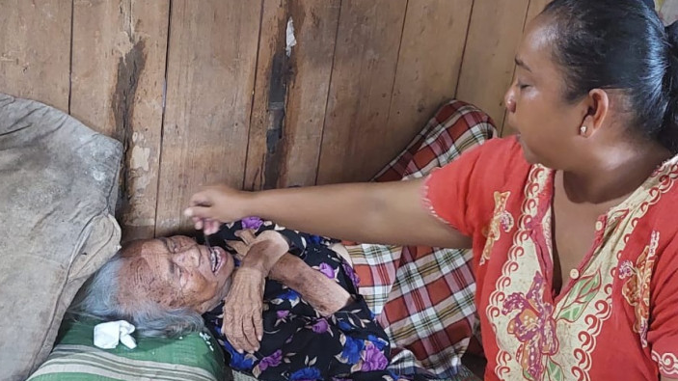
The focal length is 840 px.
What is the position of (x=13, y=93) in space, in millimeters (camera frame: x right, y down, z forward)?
(-789, -236, 2058)

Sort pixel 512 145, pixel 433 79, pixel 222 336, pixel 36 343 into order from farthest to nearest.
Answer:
pixel 433 79
pixel 222 336
pixel 36 343
pixel 512 145

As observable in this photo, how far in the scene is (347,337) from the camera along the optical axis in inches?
88.3

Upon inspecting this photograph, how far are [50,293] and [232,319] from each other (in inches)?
19.4

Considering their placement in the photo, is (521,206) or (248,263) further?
(248,263)

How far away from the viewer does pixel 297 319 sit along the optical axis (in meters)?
2.26

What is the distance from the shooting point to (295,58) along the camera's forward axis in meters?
2.38

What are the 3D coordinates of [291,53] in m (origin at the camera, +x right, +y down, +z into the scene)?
(-0.13, -0.38, 2.36)

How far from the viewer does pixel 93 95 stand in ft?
7.04

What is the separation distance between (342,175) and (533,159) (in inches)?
55.8

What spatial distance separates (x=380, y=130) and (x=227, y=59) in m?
0.57

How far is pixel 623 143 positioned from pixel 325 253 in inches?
49.9

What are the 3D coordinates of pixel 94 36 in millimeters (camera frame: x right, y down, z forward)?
(-603, -379, 2095)

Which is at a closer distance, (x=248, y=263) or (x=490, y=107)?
(x=248, y=263)

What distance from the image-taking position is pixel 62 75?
210 cm

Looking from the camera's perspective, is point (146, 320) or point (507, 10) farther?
point (507, 10)

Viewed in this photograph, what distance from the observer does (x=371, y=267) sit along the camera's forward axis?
7.77ft

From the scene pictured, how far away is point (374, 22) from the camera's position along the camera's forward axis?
246cm

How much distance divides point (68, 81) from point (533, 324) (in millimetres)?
1362

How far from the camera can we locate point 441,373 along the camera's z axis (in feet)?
7.78

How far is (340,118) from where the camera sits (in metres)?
2.52

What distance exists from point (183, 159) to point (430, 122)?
0.78 m

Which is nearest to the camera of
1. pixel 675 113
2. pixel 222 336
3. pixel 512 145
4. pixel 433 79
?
pixel 675 113
